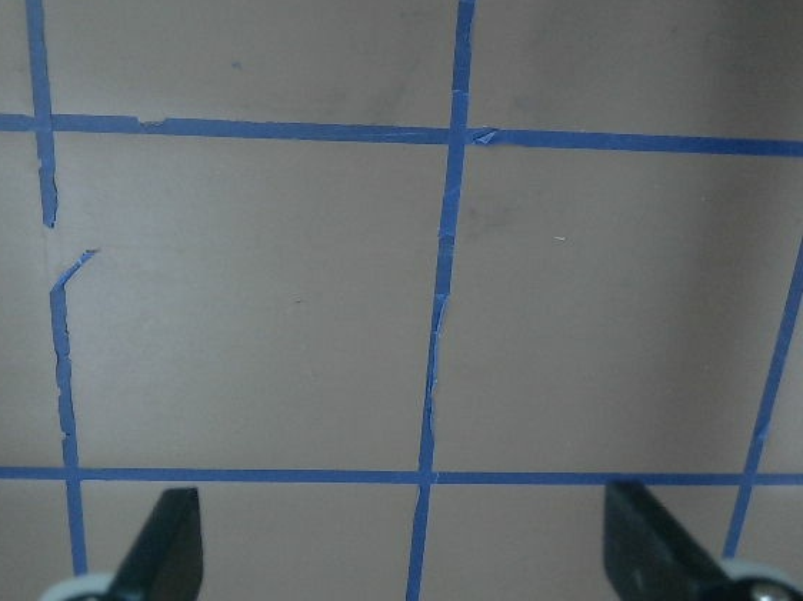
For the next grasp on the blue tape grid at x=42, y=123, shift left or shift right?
left
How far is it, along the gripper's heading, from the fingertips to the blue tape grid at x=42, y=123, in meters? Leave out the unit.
0.238
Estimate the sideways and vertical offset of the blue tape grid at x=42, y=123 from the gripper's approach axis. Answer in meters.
left by 0.193 and up by 0.114
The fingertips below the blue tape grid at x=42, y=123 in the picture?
yes
